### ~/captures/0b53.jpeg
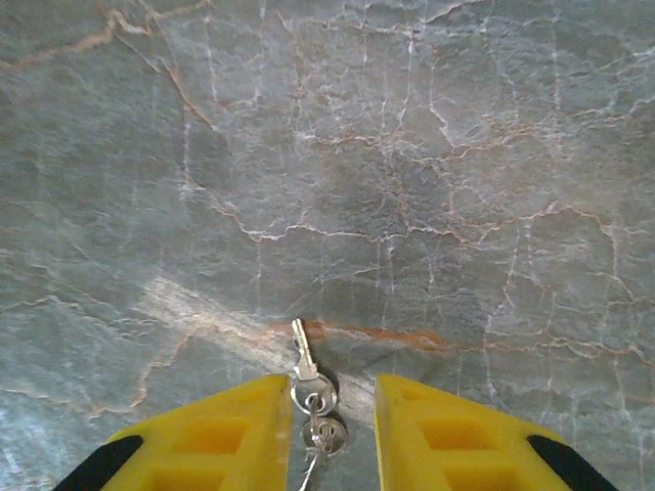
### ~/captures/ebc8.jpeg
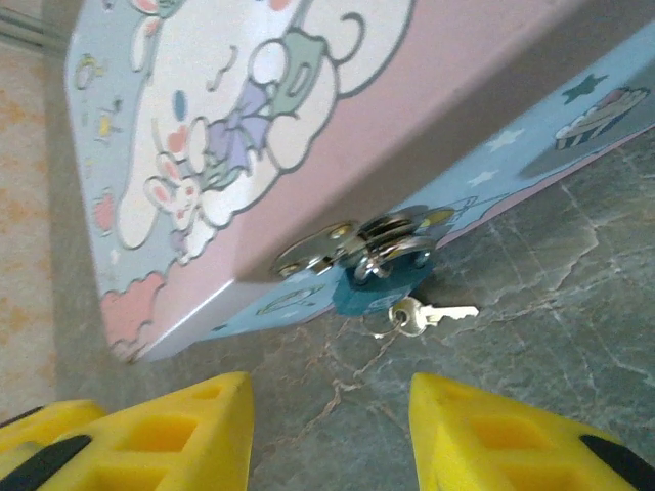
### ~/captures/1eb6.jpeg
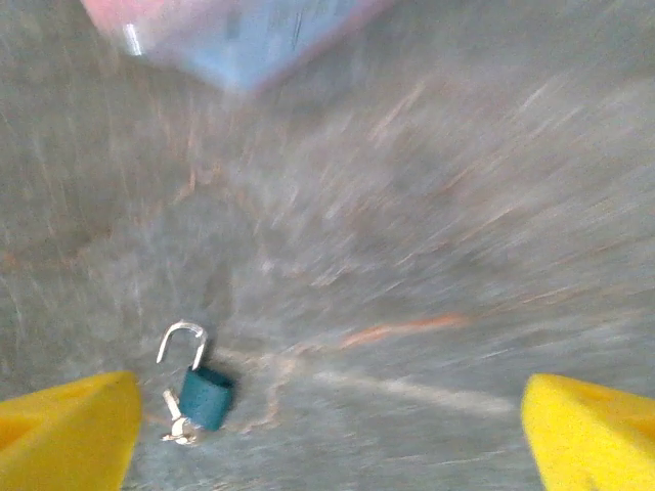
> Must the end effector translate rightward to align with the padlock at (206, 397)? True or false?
false
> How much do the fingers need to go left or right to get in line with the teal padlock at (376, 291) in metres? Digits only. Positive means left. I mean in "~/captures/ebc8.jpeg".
-0.012
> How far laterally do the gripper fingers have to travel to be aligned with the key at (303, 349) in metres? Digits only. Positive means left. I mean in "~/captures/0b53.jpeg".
0.009
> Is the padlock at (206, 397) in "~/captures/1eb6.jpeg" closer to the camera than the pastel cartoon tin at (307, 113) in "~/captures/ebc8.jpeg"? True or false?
false
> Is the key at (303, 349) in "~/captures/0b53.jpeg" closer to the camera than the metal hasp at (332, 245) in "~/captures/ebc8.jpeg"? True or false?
false
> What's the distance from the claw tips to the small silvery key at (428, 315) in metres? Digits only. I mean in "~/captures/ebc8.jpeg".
0.050
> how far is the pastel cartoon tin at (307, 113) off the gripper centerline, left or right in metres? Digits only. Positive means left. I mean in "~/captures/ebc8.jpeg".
0.004
